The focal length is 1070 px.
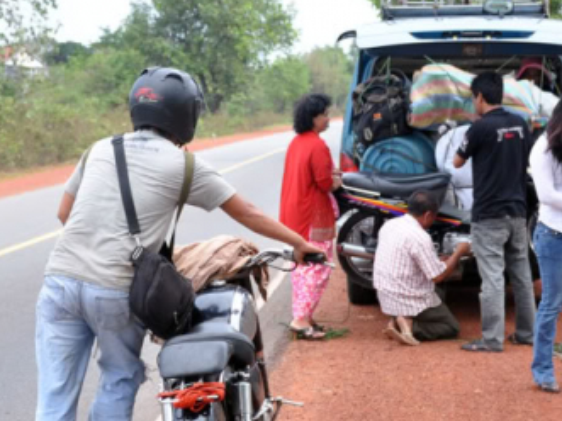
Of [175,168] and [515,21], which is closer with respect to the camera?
[175,168]

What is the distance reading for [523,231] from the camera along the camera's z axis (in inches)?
296

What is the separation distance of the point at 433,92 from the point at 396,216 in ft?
3.41

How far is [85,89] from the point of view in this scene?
5169 centimetres

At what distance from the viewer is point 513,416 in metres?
5.98

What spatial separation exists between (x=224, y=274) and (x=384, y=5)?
6.97m

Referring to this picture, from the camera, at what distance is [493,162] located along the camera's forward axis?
7.33m

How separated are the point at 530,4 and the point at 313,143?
4.06 m

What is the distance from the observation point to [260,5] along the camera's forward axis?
59.8 m

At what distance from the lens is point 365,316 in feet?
29.2

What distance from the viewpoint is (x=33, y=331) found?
26.6ft

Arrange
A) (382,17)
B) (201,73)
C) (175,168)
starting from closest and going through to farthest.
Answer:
(175,168), (382,17), (201,73)

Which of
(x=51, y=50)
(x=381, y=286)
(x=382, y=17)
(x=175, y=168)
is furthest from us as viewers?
(x=51, y=50)

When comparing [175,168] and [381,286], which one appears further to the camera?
[381,286]

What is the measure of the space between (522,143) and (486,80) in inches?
19.9

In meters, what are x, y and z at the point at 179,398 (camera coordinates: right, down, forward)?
(-0.37, 0.68, 3.86)

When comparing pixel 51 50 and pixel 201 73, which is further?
pixel 201 73

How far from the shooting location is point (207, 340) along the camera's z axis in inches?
160

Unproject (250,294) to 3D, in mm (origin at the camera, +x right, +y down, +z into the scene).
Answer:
(-136, 375, 4765)

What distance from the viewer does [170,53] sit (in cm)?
5321

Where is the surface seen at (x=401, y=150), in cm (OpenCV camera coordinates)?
(93, -46, 826)

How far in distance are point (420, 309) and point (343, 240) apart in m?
0.93

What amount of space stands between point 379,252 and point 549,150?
1.85m
